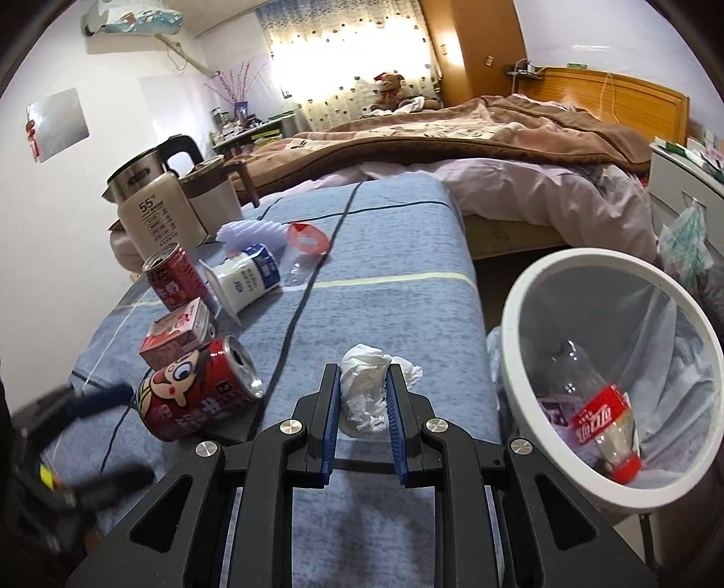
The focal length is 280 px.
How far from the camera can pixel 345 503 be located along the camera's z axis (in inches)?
4.53

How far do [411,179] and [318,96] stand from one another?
2.465 metres

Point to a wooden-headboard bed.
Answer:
(611, 97)

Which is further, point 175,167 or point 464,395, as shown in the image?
point 175,167

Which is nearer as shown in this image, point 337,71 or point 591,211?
point 591,211

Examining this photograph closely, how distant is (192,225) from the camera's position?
0.432 m

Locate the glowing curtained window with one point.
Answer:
(344, 50)

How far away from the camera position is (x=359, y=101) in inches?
83.24

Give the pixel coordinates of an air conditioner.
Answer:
(131, 17)

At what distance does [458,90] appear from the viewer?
1.617m

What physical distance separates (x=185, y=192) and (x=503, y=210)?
25.45 inches

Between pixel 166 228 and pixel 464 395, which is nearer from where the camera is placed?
pixel 464 395

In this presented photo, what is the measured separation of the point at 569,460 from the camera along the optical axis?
0.095m

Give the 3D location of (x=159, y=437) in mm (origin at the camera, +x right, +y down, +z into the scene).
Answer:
(-136, 90, 137)

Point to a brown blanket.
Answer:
(453, 135)

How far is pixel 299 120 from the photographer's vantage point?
219.1cm

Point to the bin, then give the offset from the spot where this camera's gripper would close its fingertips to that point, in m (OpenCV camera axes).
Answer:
(512, 327), offset (0.102, -0.021, 0.040)

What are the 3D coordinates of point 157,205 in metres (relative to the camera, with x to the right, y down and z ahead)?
(-0.343, -0.167, 0.356)

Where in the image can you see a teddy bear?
[391, 88]

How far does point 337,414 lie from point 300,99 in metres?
2.865

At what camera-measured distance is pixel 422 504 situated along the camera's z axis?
0.352 ft

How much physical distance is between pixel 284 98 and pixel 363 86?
2.473ft

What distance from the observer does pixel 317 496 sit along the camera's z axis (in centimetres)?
12.0
